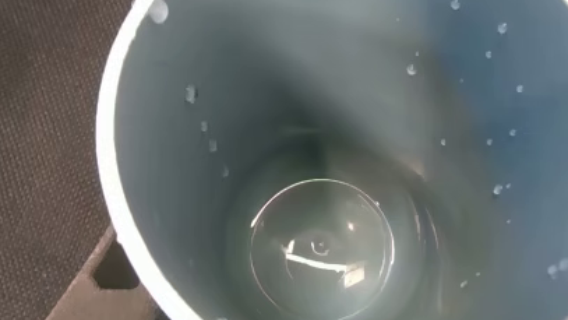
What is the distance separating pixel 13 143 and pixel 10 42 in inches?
1.50

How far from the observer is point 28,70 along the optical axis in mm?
166

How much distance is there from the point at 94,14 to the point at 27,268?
9.4 cm

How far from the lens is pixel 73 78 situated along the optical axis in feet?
0.545

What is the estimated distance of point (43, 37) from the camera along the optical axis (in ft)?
0.554

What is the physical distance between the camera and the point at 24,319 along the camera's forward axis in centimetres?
14.7

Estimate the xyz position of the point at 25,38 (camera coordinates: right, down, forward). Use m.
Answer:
(-0.094, -0.044, 0.168)

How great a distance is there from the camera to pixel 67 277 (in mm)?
151

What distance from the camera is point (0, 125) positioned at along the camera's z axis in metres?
0.161

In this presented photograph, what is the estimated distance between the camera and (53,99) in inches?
6.45

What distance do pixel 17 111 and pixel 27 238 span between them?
45 mm

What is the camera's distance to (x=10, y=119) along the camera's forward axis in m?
0.161

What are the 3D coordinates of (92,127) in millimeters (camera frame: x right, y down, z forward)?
(-68, -11, 162)

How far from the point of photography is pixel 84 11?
6.77 inches

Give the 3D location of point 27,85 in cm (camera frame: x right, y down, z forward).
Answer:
(-9.2, -2.6, 16.5)
